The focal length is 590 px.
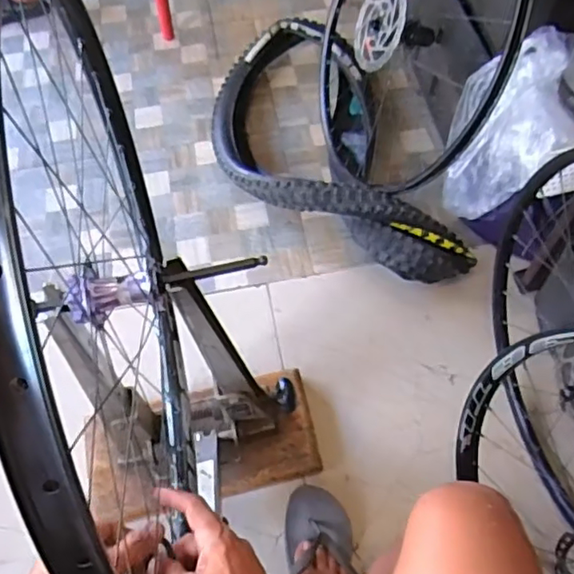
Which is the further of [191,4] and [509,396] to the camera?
[191,4]

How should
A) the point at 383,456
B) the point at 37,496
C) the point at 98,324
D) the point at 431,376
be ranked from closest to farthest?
the point at 37,496
the point at 98,324
the point at 383,456
the point at 431,376

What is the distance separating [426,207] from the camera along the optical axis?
1278 mm

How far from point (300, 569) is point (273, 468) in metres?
0.15

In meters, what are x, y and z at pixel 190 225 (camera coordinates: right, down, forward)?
(-0.201, -0.128, 1.243)

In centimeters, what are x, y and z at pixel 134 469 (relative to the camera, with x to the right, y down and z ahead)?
(-23.7, 28.4, 92.4)

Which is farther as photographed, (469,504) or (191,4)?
(191,4)

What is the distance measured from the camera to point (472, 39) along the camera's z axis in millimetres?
1089

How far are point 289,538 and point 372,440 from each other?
0.21 m

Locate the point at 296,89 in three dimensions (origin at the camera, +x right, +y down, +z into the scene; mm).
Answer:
(22, -477, 1433)

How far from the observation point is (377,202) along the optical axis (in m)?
1.09

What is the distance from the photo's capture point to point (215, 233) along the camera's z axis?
4.093 ft

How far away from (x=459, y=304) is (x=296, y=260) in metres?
0.33

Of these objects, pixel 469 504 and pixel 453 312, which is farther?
pixel 453 312

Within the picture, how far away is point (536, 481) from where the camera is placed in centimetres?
96.6

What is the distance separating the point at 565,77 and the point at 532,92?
11.9 centimetres

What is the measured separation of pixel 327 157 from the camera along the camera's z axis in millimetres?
1320

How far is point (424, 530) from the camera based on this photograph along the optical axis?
18.83 inches

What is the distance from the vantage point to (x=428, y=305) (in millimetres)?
1141

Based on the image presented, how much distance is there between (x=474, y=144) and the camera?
3.314 feet

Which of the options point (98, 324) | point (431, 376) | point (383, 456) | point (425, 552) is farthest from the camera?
point (431, 376)

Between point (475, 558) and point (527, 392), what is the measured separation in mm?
668

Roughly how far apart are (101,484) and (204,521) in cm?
51.3
